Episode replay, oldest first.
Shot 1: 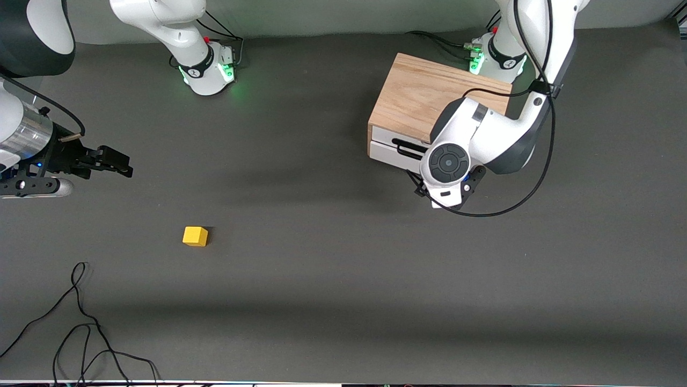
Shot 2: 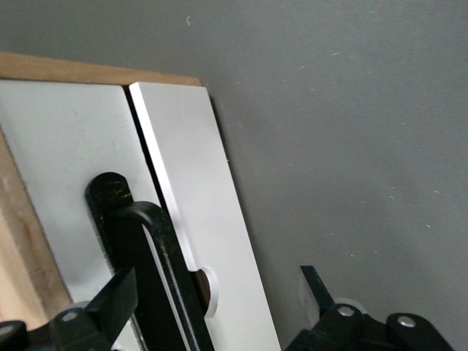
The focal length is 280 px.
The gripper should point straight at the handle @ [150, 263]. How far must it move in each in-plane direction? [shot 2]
left by 0.041 m and up by 0.011 m
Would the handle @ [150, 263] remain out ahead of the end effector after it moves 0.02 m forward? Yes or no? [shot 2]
no
